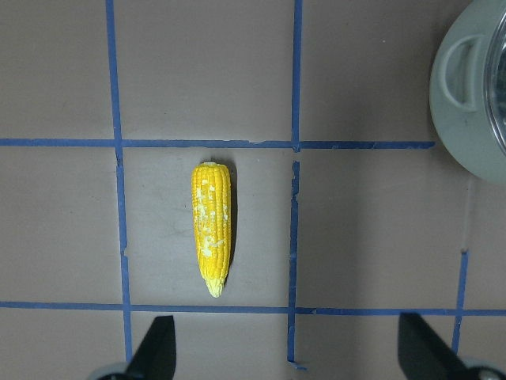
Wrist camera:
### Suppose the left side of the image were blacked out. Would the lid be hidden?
no

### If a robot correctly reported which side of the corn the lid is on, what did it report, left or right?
right

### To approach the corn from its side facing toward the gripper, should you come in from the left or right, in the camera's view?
right

